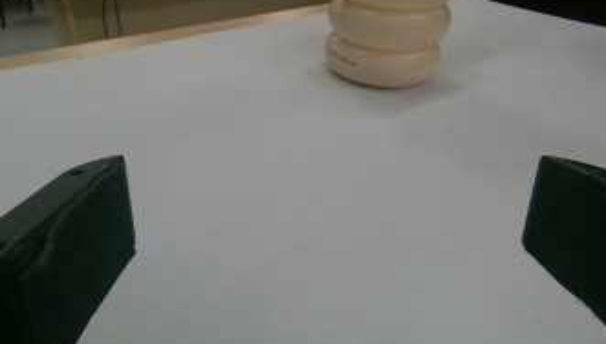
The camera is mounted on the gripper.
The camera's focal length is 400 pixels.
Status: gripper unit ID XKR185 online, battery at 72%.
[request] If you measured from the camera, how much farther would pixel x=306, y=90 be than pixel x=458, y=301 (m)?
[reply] 0.161
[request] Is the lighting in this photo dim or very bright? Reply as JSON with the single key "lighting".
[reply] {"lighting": "dim"}
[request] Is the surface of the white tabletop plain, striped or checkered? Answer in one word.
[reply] Plain
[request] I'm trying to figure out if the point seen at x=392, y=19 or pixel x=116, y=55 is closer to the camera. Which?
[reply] point seen at x=392, y=19
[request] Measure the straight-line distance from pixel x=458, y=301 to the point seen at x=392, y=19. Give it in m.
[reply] 0.218
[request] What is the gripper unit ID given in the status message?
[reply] The gripper unit ID is XKR185.
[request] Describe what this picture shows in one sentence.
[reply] Two dark gripper fingers reach over a white tabletop, with a cream-coloured object made of stacked rounded rings standing near the top of the view.
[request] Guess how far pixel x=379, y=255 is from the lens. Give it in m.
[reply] 0.189
